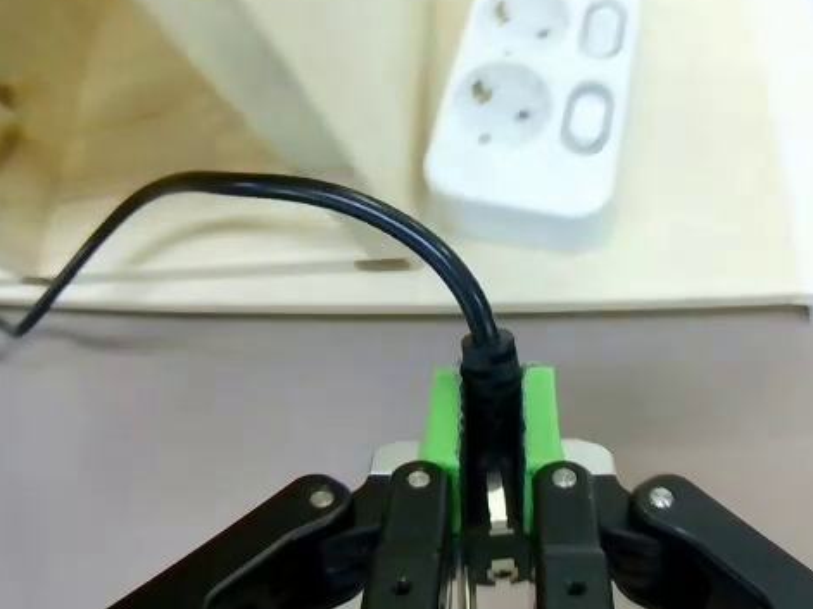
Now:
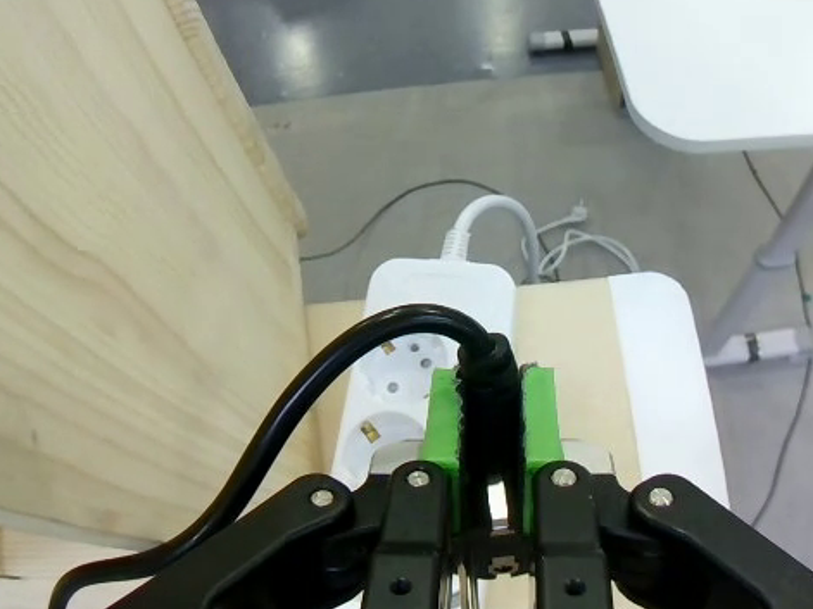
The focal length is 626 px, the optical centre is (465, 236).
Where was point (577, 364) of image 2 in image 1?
out of view
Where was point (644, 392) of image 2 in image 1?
[763, 24]
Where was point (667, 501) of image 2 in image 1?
on the gripper
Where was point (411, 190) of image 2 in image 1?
hidden
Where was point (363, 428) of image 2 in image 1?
[498, 7]
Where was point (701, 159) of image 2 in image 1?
hidden
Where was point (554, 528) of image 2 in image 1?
on the gripper
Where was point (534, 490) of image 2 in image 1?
on the gripper
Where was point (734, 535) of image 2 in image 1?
on the gripper
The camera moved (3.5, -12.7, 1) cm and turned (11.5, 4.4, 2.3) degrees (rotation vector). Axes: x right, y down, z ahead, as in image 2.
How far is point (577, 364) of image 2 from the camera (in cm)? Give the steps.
Match in image 1: out of view, so can't triangulate
Depth by eye ≈ 29.7 cm
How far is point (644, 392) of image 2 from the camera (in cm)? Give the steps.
Match in image 1: (763, 24)
Lens distortion: too large to triangulate
Depth by eye ≈ 28.7 cm
